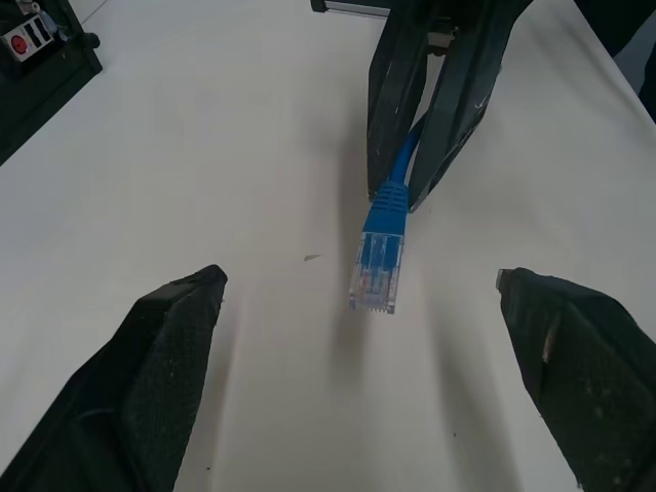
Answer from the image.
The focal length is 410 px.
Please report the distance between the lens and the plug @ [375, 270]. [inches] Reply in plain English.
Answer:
I'd say 4.2 in.
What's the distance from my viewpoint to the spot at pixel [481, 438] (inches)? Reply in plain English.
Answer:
Its depth is about 4.8 in.
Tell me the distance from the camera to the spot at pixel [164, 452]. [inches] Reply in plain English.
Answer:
Roughly 2.7 in from the viewpoint.
